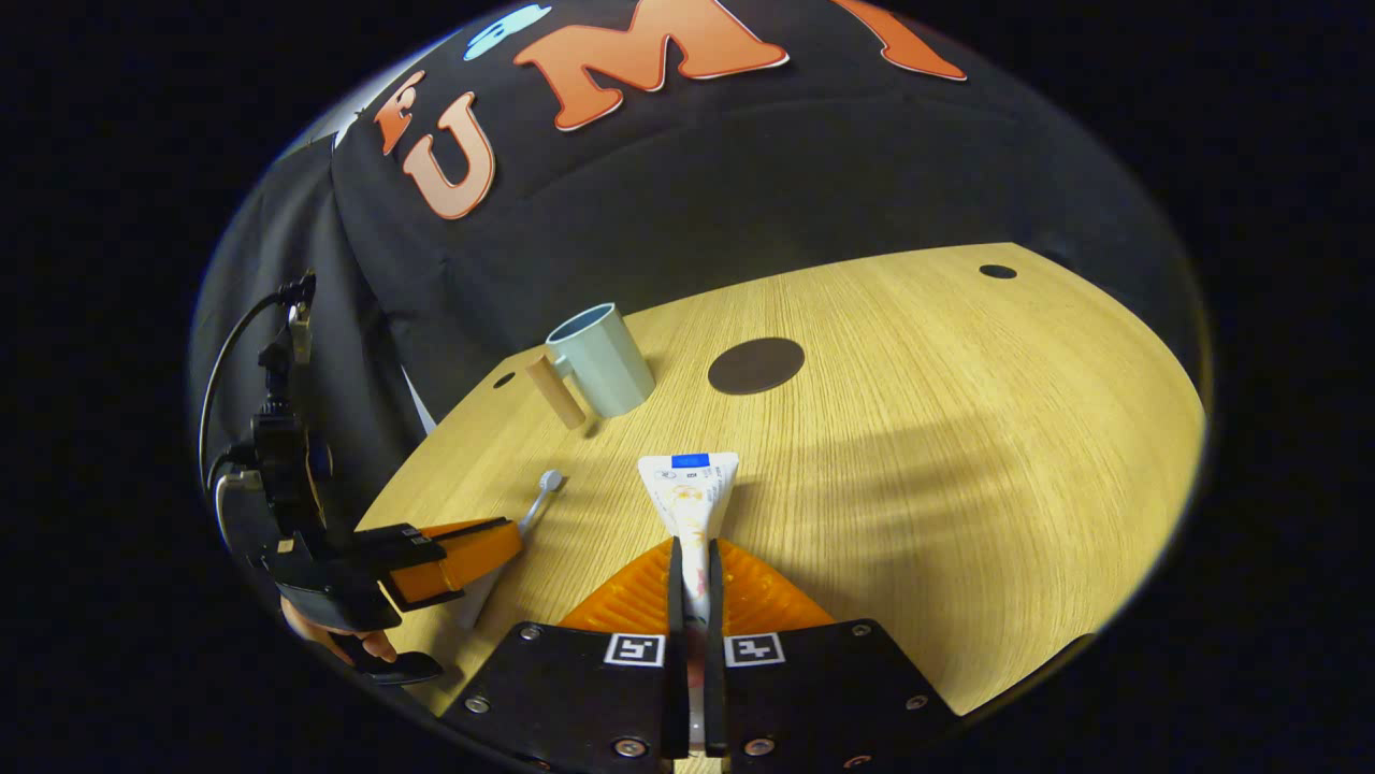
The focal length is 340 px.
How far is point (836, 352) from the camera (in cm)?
25.1
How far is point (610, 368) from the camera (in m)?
0.27
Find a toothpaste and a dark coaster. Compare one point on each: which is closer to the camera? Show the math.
Toothpaste: at (690, 479), depth: about 14.9 cm
Dark coaster: at (761, 361), depth: about 27.7 cm
Depths: 14.9 < 27.7
Closer: toothpaste
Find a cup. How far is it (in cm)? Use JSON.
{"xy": [589, 342], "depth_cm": 25.0}
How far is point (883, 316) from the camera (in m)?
0.27
